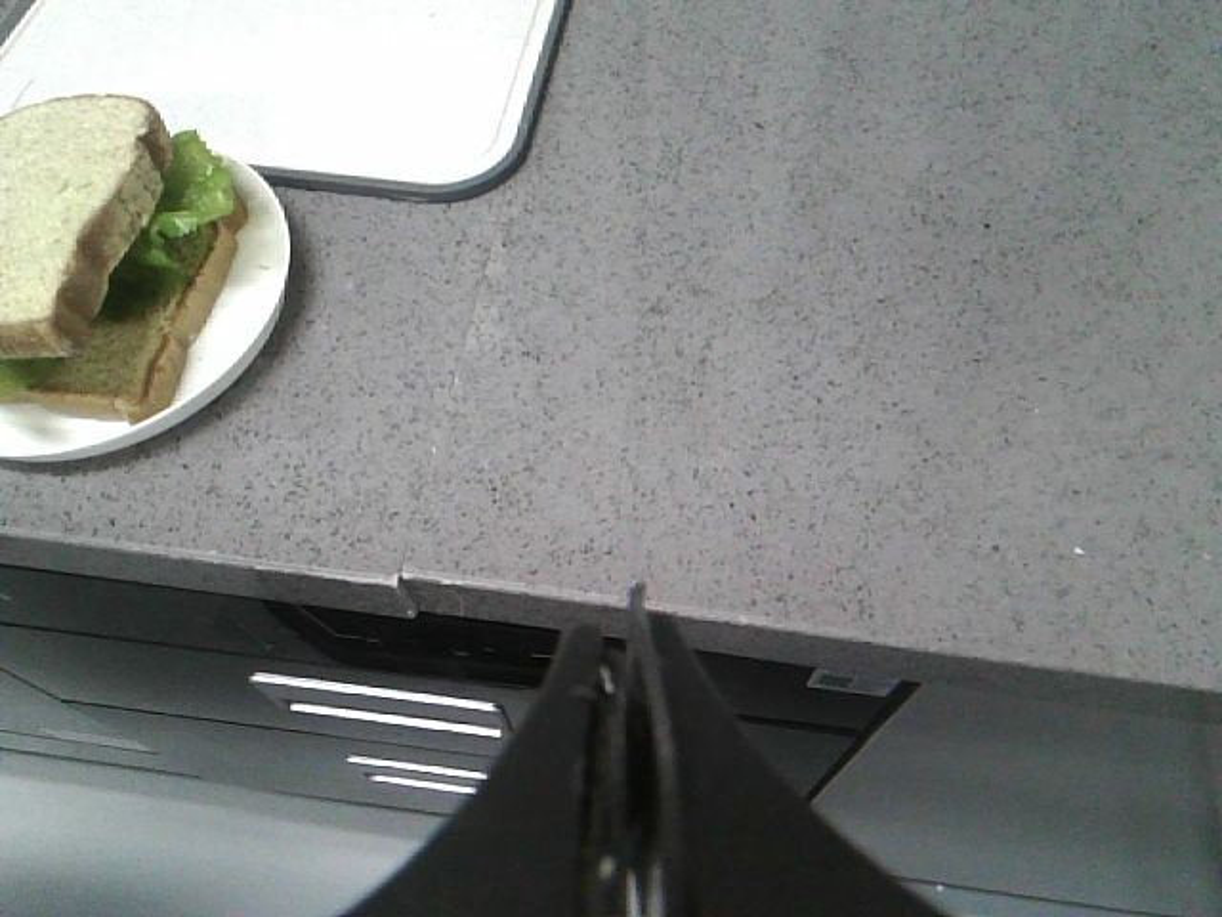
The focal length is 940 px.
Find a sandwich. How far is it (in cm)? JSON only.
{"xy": [121, 211], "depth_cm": 37.9}
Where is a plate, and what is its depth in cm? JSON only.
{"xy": [35, 434], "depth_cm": 39.8}
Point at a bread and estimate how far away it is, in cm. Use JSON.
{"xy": [86, 157], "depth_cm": 39.4}
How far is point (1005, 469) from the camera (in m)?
0.390
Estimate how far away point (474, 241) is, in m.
0.459
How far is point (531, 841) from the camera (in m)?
0.070
